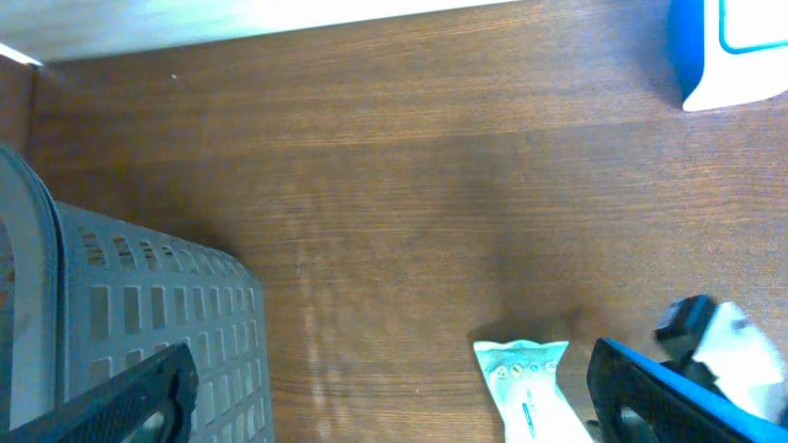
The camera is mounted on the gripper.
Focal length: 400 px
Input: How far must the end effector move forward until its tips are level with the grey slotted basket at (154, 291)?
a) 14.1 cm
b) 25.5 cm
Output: a
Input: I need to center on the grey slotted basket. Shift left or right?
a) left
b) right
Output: a
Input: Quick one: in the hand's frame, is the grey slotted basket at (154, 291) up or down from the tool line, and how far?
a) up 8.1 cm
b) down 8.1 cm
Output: b
